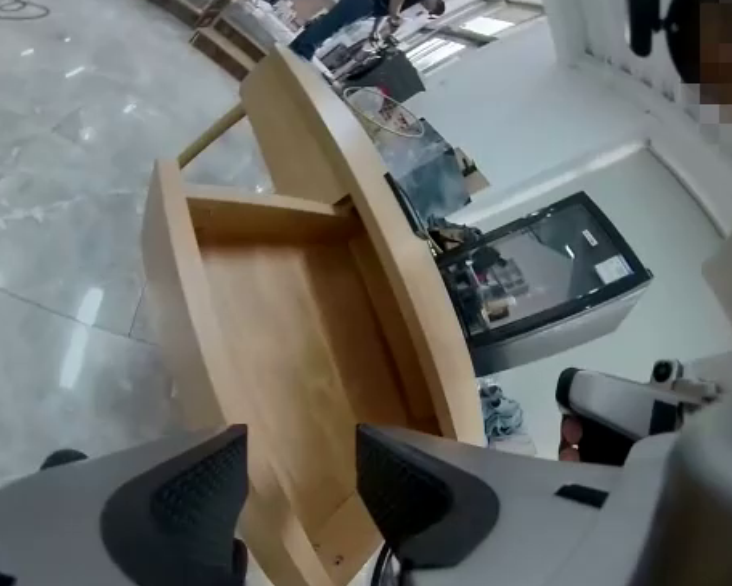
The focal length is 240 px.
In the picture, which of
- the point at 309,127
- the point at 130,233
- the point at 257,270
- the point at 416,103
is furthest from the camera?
the point at 416,103

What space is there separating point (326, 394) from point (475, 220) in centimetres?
197.4

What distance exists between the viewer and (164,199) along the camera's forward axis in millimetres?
112

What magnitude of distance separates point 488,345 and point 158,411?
0.840 m

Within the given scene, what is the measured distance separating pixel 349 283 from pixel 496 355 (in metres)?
0.722

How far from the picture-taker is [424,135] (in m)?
1.498

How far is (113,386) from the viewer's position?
10.45 inches

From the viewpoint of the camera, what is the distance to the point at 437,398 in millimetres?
245

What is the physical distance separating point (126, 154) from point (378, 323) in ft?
2.500

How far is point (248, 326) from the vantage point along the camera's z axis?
0.685ft

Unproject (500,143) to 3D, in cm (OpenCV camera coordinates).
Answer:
(116.8, -124.0, 181.9)

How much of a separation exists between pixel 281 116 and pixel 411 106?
3167 millimetres

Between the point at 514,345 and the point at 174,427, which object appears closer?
the point at 174,427

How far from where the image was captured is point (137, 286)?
36.2 cm

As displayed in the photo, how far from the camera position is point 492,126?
1.925 metres

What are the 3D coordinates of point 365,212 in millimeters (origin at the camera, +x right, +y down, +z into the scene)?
(1, -89, 266)

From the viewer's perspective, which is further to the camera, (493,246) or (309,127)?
(493,246)

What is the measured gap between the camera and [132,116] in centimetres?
42.9

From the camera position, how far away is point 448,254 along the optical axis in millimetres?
887

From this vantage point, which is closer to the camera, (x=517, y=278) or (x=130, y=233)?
(x=130, y=233)

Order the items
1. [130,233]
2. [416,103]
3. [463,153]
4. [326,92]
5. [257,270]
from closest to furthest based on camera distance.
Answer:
[257,270] → [130,233] → [326,92] → [463,153] → [416,103]

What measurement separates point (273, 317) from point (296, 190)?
0.664 ft

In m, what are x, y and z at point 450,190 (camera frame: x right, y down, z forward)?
(0.589, -0.695, 1.603)
